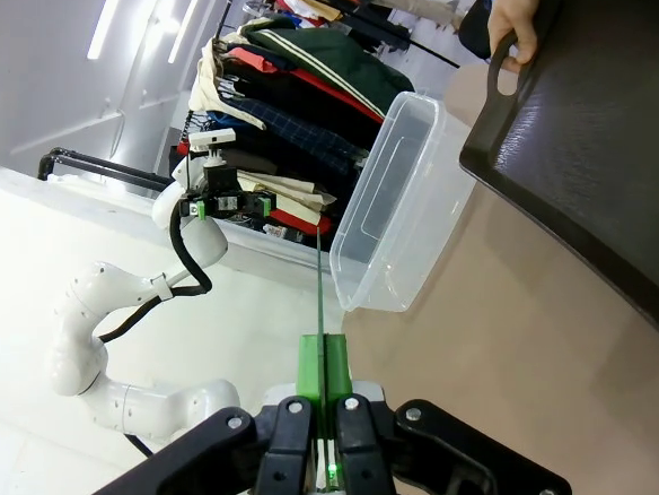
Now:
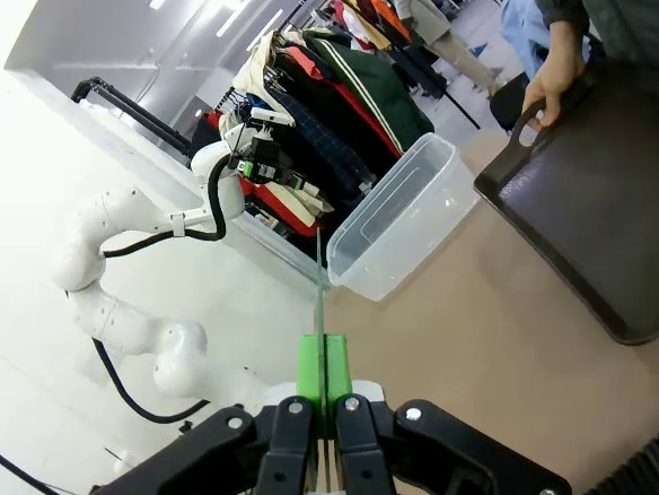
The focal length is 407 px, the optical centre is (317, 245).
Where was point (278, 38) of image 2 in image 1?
[218, 45]
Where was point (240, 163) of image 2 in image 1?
[192, 206]
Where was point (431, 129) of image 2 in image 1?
[407, 84]
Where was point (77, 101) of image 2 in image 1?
[44, 178]
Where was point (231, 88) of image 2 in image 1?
[190, 112]
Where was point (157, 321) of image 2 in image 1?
[178, 396]
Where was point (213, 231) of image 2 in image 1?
[198, 283]
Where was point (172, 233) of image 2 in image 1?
[158, 298]
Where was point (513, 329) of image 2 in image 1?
[584, 325]
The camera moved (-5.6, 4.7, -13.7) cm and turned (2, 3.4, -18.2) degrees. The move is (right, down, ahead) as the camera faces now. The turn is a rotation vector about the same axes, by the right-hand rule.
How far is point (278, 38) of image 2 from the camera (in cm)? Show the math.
Same point in image 1: (218, 45)
Lens distortion: too large to triangulate
Depth ~ 179.2 cm
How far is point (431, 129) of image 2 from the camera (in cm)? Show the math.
Same point in image 1: (407, 84)
Lens distortion: too large to triangulate
Depth ~ 181.6 cm
